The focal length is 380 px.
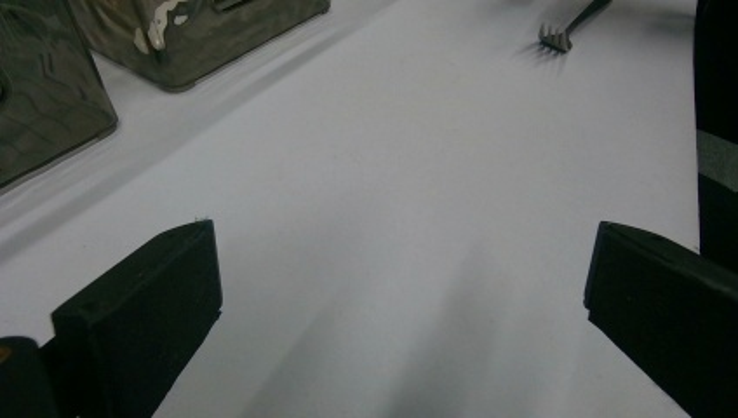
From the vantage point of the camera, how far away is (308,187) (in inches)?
6.83

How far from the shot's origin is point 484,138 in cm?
21.3

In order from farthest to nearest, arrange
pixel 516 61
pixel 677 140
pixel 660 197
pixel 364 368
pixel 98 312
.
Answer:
pixel 516 61 → pixel 677 140 → pixel 660 197 → pixel 364 368 → pixel 98 312

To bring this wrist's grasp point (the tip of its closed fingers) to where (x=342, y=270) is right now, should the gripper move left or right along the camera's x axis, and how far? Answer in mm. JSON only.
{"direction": "left", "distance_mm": 20}

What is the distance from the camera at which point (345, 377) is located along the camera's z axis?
4.91 inches

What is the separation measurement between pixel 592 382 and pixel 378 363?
0.255 ft

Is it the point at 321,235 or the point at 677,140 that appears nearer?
the point at 321,235

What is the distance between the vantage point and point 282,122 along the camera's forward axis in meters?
0.20

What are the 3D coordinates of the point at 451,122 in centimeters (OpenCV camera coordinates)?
(4.8, -5.0, 21.8)

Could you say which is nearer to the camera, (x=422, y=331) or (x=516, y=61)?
(x=422, y=331)

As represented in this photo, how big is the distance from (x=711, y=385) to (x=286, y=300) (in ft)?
0.38

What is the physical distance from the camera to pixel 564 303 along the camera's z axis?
0.15 metres

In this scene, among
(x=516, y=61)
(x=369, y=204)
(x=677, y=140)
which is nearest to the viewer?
(x=369, y=204)

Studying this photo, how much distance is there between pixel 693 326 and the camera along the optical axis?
0.06 meters

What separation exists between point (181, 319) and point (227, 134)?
137mm

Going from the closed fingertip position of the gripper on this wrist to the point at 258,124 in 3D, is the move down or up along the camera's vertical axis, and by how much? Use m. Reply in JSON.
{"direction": "up", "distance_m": 0.051}

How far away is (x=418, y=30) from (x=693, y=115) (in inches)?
7.84

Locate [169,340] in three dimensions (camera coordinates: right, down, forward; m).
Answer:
(-0.035, 0.023, 0.066)

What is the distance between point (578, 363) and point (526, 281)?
3.5cm

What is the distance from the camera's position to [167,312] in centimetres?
6.5

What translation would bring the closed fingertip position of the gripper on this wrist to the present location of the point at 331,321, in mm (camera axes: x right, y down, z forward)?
(-23, 33, 22)

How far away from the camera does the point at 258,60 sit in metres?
0.23

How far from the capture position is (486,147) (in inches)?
8.19

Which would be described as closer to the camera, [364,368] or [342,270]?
[364,368]

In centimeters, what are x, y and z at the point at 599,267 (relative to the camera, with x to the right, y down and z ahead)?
(5.0, 1.3, 8.2)

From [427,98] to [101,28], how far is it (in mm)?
179

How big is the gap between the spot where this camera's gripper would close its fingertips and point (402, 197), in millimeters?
65
